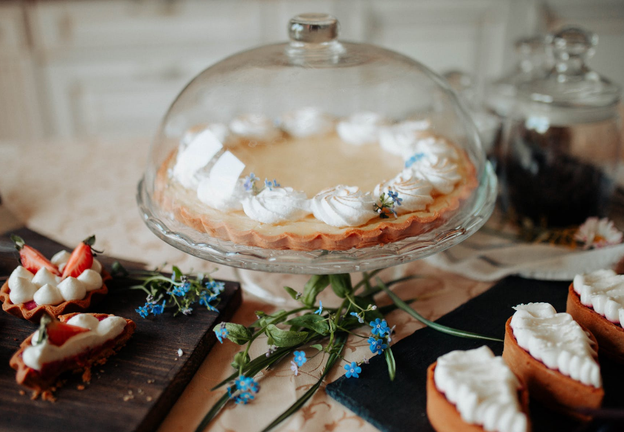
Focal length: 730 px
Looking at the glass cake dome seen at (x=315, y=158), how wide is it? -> about 0.296 m
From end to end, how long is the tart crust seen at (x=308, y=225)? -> about 0.223 m
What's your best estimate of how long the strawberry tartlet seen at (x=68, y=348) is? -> about 0.088 m
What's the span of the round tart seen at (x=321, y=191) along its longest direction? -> about 0.266 m
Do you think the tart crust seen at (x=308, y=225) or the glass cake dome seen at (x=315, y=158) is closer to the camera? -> the tart crust
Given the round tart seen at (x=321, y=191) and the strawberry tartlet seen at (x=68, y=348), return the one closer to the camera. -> the strawberry tartlet
